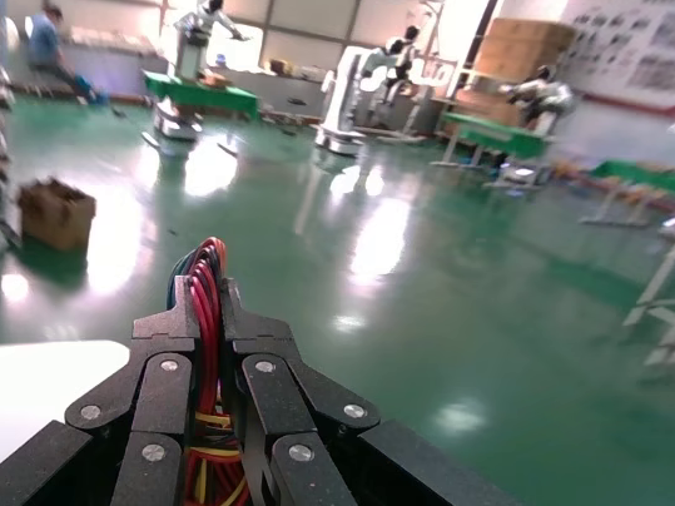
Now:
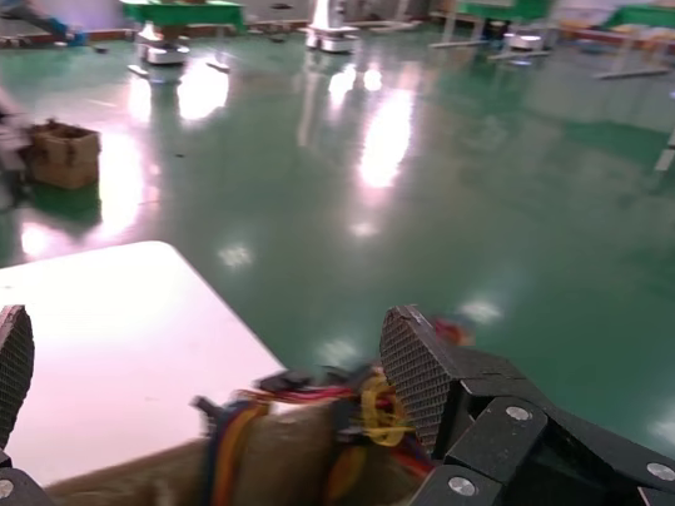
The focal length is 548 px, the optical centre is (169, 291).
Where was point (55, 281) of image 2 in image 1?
[7, 371]
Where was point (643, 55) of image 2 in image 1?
[625, 207]
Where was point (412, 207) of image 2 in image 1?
[391, 320]
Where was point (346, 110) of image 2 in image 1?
[343, 211]
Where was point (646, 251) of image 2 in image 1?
[611, 402]
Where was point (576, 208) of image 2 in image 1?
[549, 347]
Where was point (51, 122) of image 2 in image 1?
[53, 180]
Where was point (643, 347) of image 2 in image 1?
[597, 504]
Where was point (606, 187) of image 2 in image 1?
[580, 329]
